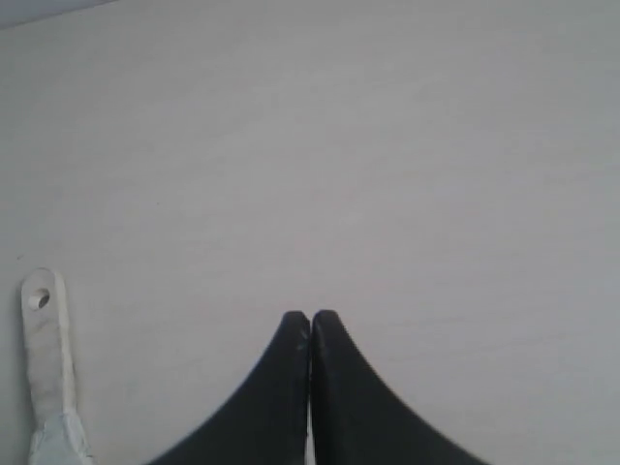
distance point column 220, row 83 and point column 237, row 331
(in inches) Leave out the unit. -> 8.4
What depth does the camera see point column 19, row 263 at, in inches? Leave out the unit. -> 13.4
In the actual world, point column 617, row 73 is how far from point column 530, row 201, in inches? Leave out the unit. -> 4.5
